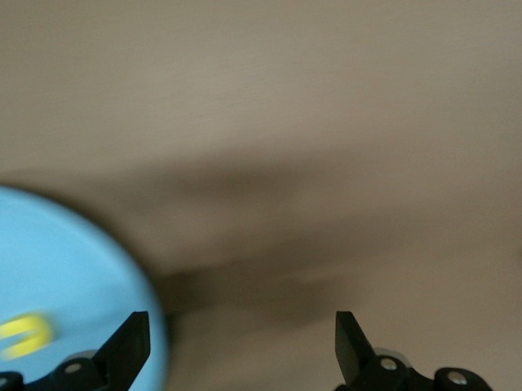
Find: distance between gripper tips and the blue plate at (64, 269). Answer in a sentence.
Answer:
I estimate 4.4 inches.
